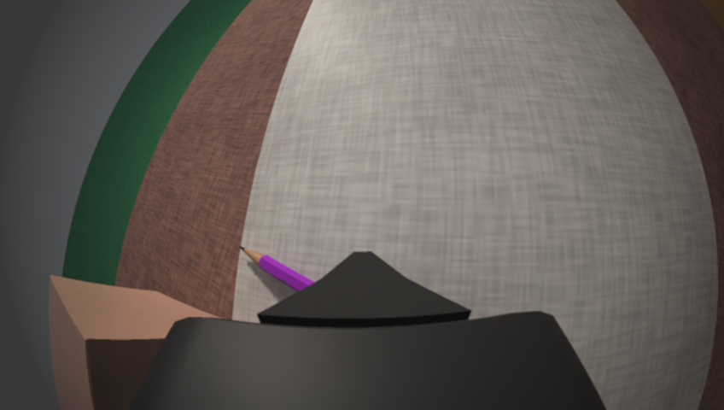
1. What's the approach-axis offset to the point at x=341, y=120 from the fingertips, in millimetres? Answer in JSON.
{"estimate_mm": 54}
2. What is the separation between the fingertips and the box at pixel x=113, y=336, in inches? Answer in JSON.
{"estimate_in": 3.7}
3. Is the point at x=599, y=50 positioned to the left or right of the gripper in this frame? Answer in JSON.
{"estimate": "right"}
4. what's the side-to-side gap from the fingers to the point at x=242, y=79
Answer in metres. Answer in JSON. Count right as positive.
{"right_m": -0.090}
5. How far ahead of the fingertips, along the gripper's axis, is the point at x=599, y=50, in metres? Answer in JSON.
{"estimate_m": 0.044}
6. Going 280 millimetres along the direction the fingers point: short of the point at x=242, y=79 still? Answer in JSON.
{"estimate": false}
